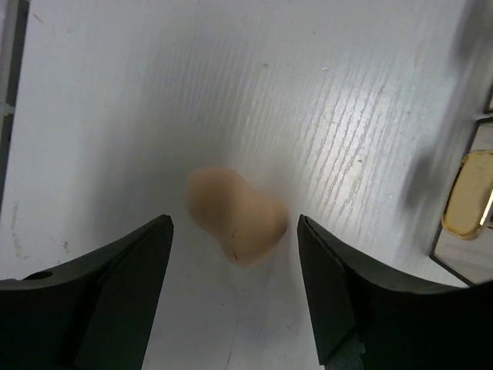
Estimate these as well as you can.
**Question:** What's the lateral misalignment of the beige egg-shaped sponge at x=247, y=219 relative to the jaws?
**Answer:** Right by 7mm.

